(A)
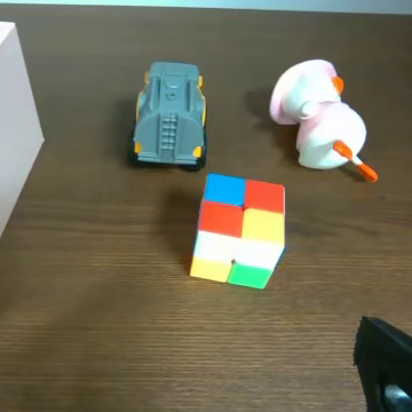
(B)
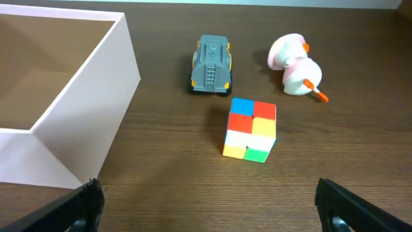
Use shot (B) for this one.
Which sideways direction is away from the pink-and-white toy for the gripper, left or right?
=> Left.
